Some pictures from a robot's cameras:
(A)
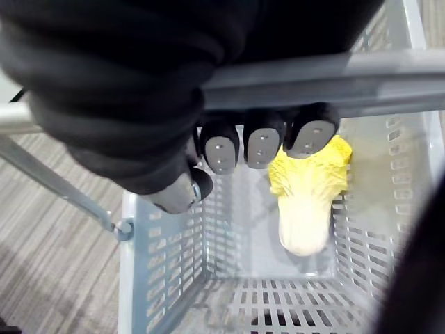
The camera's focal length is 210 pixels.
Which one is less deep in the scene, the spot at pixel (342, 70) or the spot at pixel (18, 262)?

the spot at pixel (342, 70)

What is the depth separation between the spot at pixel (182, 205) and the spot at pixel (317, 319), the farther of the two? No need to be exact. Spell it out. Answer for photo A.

eighty-three millimetres

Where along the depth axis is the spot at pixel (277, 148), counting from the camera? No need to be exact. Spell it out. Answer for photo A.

ninety-four millimetres

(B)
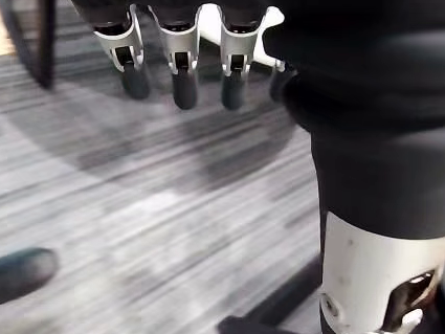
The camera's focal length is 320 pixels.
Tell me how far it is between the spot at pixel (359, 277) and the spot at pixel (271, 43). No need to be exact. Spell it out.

fifty-seven millimetres

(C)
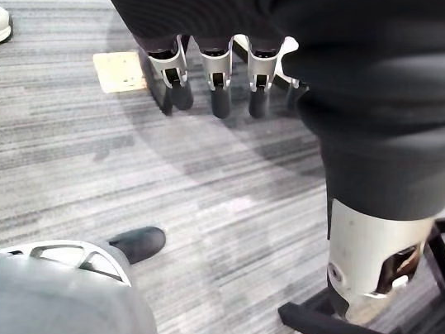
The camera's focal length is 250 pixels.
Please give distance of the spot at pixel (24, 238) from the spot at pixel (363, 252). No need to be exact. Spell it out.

five hundred twelve millimetres

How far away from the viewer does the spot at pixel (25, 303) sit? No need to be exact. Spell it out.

one hundred seventeen millimetres

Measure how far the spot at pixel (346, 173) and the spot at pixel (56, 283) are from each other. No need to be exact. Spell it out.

one hundred fifty-one millimetres

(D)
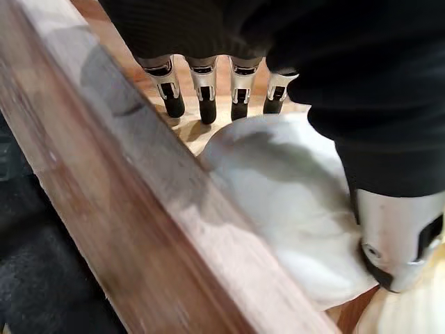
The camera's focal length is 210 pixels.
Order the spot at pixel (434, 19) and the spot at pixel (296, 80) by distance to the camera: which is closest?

the spot at pixel (434, 19)

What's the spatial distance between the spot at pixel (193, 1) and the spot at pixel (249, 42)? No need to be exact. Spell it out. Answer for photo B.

sixty-nine millimetres

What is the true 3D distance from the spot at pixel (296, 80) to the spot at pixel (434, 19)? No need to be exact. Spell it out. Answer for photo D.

thirty-three millimetres

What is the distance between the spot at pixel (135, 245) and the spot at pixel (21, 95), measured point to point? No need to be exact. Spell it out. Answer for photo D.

sixty-one millimetres

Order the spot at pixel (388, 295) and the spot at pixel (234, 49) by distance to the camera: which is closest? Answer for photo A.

the spot at pixel (234, 49)

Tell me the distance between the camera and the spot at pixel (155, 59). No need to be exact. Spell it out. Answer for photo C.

one hundred forty-two millimetres

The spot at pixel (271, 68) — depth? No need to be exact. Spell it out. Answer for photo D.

sixty-three millimetres

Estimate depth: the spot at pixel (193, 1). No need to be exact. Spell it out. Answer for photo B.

eighty-five millimetres

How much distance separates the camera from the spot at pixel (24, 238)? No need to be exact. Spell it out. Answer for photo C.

four hundred twenty-six millimetres

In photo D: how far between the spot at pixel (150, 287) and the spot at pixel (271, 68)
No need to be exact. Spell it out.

seventy-two millimetres

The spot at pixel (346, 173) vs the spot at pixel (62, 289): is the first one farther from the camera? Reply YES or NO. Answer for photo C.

NO

